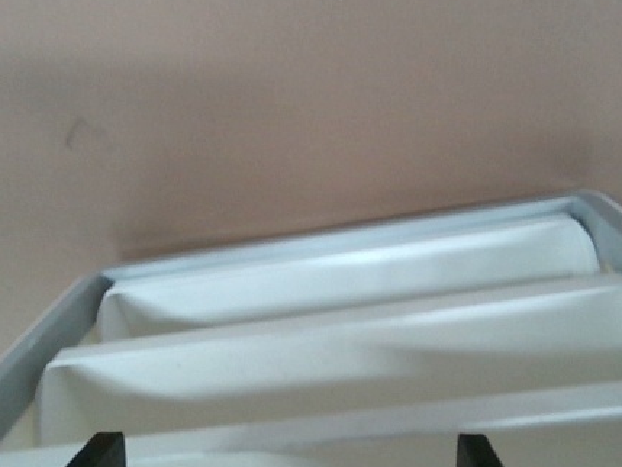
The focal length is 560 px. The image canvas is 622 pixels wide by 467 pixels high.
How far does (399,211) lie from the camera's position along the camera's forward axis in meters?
0.303

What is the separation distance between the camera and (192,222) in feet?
1.045

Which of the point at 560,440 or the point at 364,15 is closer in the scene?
the point at 560,440

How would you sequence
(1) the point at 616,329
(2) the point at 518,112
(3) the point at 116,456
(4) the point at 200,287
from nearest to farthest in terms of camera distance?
1. (3) the point at 116,456
2. (1) the point at 616,329
3. (2) the point at 518,112
4. (4) the point at 200,287

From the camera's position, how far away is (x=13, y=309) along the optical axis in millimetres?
356

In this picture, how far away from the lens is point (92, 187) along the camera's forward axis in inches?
12.45

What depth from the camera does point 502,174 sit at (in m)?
0.288

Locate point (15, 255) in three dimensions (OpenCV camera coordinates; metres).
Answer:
(-0.177, 0.014, 0.340)

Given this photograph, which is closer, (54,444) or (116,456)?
(116,456)

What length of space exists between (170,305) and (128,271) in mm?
32

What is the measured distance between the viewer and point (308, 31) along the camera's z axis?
0.271m

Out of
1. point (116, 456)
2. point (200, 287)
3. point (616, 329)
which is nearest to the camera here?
point (116, 456)

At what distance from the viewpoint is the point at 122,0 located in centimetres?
27.5

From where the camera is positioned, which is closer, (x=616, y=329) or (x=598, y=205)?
(x=616, y=329)

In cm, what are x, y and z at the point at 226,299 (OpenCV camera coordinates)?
(-4.5, 3.6, 30.4)

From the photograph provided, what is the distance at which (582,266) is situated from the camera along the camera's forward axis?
0.873 feet

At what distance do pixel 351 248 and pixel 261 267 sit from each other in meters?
0.049

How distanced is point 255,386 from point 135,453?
7.2 cm

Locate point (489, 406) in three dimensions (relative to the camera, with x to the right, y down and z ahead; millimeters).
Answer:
(54, 52, 165)

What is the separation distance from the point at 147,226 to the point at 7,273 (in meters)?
0.099

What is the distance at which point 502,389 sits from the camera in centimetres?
23.2

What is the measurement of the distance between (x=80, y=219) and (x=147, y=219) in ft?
0.130

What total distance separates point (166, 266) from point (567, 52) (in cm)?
23.1
